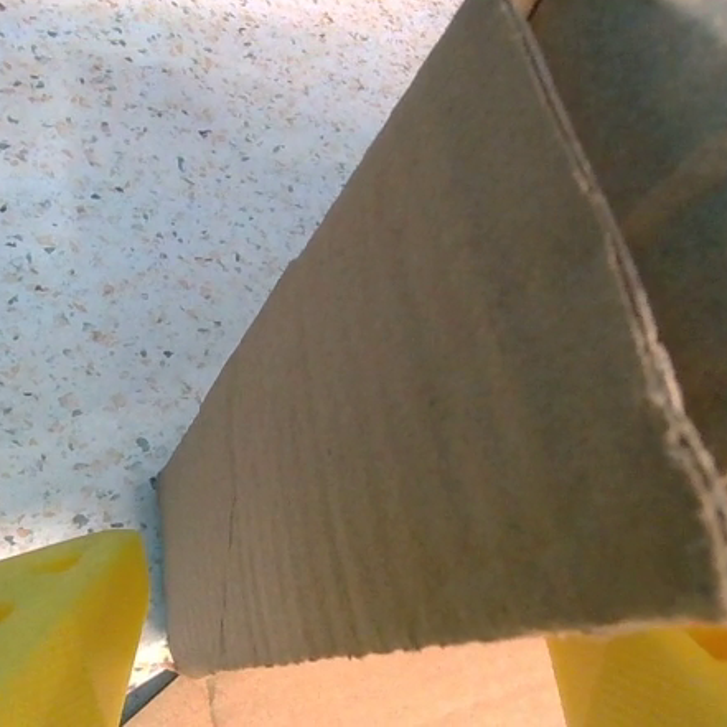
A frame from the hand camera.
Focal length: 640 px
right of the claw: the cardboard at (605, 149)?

yes

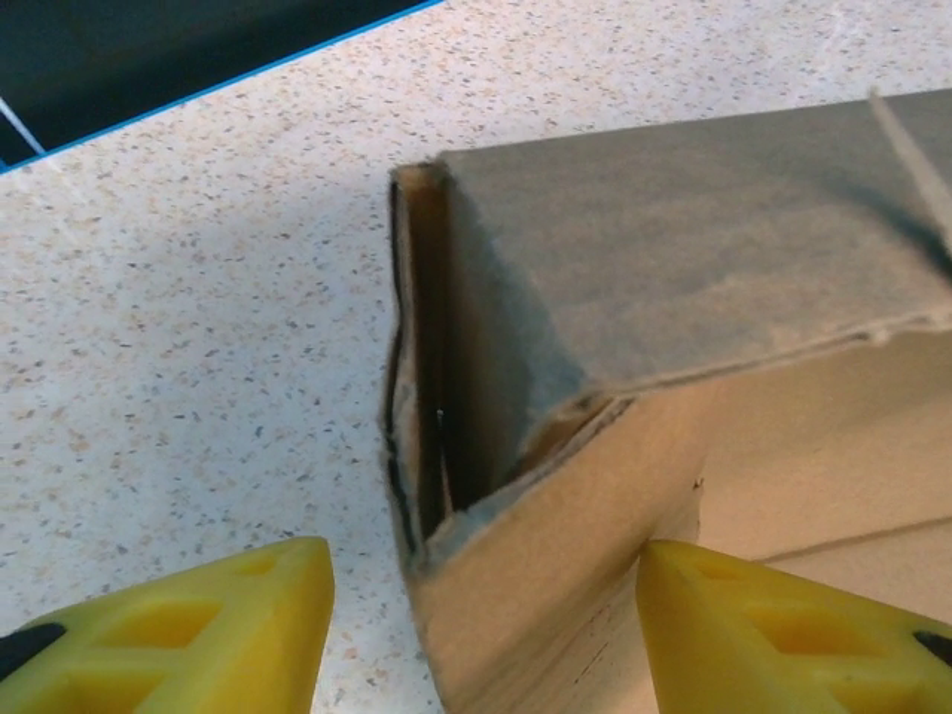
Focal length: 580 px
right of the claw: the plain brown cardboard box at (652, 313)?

yes

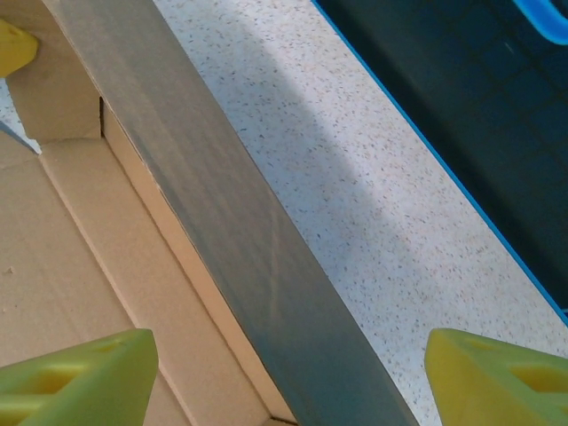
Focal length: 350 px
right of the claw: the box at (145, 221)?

no

